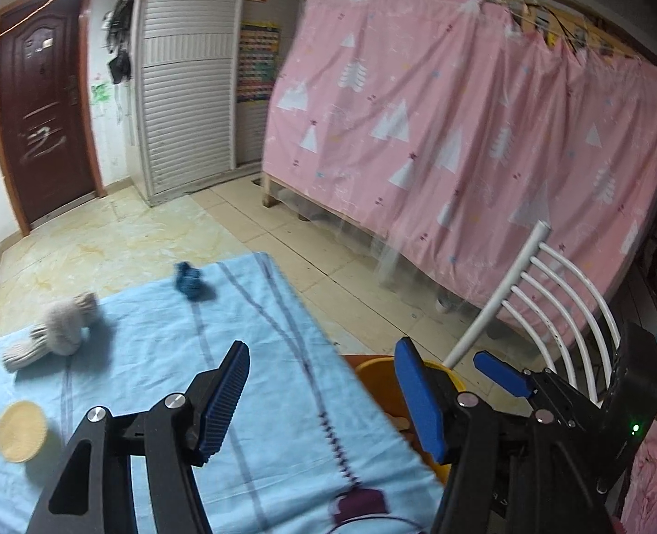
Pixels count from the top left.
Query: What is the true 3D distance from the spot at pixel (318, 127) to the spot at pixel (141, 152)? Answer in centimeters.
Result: 118.5 centimeters
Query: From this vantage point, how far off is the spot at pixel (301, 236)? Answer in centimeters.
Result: 169.7 centimeters
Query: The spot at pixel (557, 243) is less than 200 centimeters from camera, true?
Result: yes
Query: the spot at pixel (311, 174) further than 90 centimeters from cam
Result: yes
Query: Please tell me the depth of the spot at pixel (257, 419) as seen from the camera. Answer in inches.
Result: 8.1 inches
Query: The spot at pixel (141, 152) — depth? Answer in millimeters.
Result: 1472 millimeters
